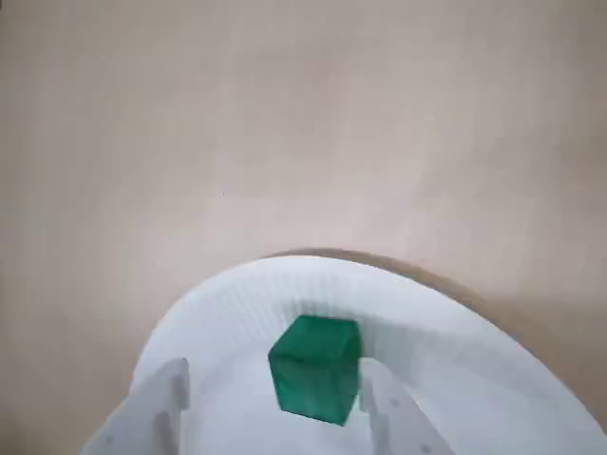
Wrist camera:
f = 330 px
**i need the depth for point x=179, y=89**
12.1 cm

**i need the depth for point x=214, y=134**
11.6 cm

**i need the depth for point x=282, y=74**
10.8 cm

**i need the depth for point x=174, y=71**
12.2 cm

